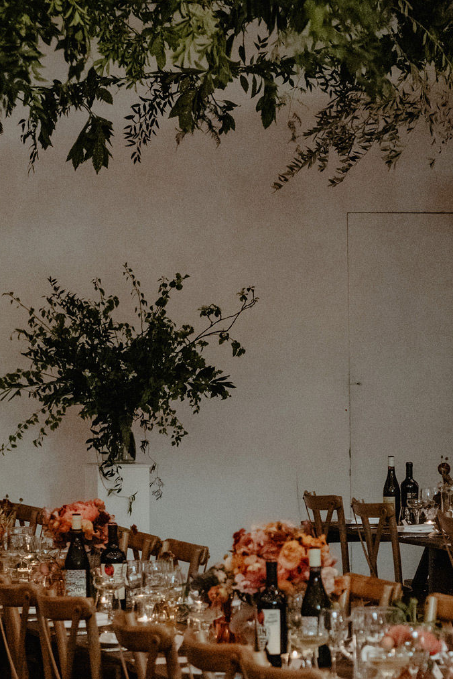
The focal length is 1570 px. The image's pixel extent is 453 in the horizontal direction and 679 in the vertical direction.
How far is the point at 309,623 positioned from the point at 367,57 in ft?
6.53

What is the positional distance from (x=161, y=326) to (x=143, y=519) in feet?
4.36

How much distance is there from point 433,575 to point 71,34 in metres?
4.27

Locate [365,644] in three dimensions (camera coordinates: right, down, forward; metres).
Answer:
(0.39, 0.85, 4.31)

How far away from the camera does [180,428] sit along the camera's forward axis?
35.5 feet

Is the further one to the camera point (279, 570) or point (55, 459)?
point (55, 459)

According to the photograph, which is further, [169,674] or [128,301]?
[128,301]

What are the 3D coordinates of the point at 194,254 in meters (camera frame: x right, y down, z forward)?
(-0.23, -0.61, 11.41)

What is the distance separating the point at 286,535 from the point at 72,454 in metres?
6.36

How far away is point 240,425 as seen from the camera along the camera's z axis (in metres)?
11.5

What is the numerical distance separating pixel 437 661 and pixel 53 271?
287 inches

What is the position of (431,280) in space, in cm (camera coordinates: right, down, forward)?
(156, -45, 1193)

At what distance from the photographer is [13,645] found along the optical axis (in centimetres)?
547

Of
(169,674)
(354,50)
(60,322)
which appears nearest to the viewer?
(169,674)

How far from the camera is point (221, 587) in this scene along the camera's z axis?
15.8 ft

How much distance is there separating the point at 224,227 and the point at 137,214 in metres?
0.65

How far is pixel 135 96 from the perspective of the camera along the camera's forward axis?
36.9 ft

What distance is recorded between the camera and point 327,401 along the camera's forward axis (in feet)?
38.2

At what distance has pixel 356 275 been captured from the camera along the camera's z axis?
11.8 m

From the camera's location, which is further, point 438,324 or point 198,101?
point 438,324

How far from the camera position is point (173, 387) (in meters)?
9.90

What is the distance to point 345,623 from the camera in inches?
187

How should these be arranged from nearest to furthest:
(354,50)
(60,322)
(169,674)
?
(169,674), (354,50), (60,322)
